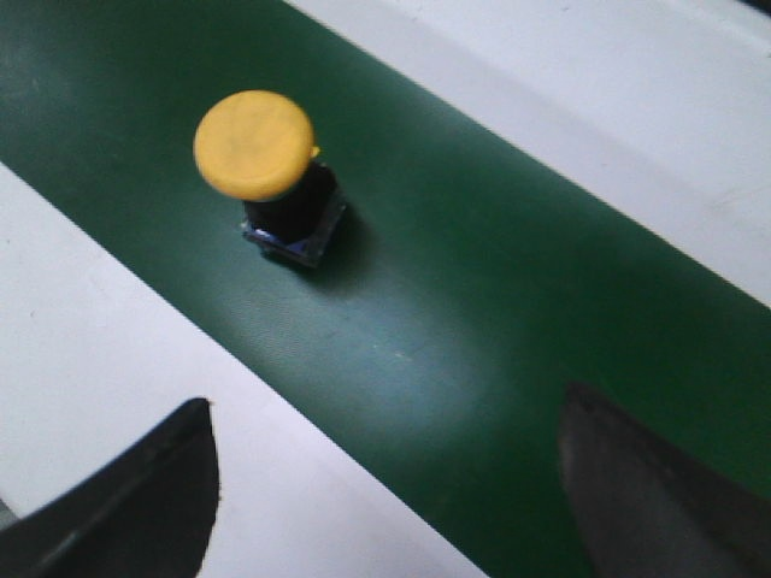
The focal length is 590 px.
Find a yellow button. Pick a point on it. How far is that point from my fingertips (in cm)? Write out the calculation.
Where the fingertips would meet: at (397, 437), depth ≈ 11.7 cm
Yellow button: at (253, 147), depth ≈ 18.4 cm
Forward = object depth - fingertip depth = 18.4 - 11.7 = 6.7 cm
Right of the fingertips ≈ -4.3 cm
Down from the fingertips ≈ -7.2 cm
Straight-line distance = √(forward² + right² + down²) = √(6.7² + (-4.3)² + (-7.2)²) = 10.7 cm
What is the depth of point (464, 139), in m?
0.265
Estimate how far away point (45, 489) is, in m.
0.302
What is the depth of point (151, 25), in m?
0.297
